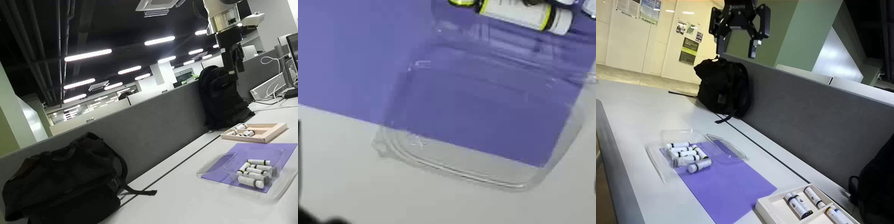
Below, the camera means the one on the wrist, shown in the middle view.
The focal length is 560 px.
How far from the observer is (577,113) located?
1.855 feet

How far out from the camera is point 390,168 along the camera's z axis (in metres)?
0.60

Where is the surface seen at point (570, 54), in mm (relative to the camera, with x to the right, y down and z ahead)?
(110, -53, 531)

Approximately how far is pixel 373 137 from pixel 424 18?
5.67 inches

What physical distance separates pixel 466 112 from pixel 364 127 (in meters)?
0.11

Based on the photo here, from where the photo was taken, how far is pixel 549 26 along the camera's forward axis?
1.631ft

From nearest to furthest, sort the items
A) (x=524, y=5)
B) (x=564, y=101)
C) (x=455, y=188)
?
(x=524, y=5) → (x=564, y=101) → (x=455, y=188)

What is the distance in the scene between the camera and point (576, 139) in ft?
1.91

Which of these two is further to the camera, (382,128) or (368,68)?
(382,128)

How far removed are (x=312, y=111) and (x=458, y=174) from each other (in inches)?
6.64

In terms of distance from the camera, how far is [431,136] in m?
0.58

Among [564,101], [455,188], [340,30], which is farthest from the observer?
[455,188]

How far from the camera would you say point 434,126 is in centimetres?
57.5

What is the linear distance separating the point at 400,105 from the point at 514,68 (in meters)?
0.12

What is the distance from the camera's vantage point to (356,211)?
63.7 centimetres

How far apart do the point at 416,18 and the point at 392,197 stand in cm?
21.3

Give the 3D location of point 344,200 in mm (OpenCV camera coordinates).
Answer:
(-117, 100, 629)

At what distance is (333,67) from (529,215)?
26.7 centimetres

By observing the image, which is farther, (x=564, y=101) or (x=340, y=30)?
(x=564, y=101)

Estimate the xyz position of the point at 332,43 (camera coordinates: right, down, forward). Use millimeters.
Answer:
(-111, -66, 529)

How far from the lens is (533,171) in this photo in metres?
0.60

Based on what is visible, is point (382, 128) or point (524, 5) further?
point (382, 128)

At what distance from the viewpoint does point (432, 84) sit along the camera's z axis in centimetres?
55.1
